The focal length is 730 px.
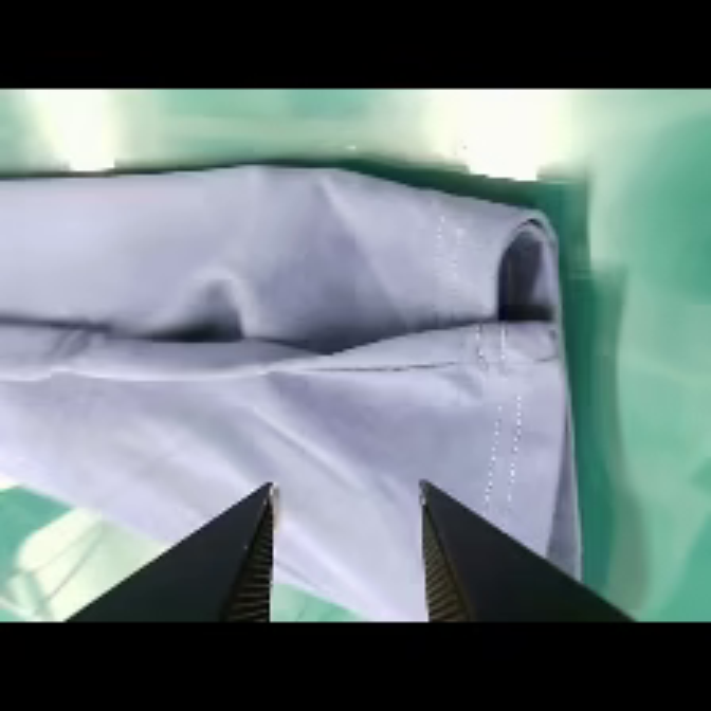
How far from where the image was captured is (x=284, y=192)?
243 millimetres

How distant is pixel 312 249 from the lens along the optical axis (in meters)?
0.251

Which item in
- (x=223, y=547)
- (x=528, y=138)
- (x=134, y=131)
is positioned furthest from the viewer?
(x=134, y=131)

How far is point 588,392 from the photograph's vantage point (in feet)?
0.727

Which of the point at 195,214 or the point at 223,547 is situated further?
the point at 195,214

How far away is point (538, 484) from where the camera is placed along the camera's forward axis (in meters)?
0.239

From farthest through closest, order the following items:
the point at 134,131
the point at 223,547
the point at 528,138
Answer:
the point at 134,131, the point at 528,138, the point at 223,547

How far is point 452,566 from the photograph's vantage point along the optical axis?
5.39 inches

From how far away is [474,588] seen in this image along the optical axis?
0.413 feet

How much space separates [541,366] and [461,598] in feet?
0.355

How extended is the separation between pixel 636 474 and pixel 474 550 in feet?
0.381

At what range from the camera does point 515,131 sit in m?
0.195

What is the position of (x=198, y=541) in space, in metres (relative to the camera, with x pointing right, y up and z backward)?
(-0.020, -0.027, -0.132)

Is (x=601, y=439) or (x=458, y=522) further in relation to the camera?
(x=601, y=439)

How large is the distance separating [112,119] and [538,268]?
0.544 ft

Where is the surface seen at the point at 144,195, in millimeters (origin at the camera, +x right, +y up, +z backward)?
(-61, 75, -272)

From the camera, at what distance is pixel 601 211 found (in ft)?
0.631

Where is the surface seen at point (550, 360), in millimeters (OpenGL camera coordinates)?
(71, 10, -215)

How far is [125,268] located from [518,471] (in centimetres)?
17.4

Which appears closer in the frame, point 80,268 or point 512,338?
point 512,338

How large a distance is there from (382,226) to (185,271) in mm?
88

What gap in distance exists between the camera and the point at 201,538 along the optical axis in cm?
13.4

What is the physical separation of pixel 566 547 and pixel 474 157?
13.3cm
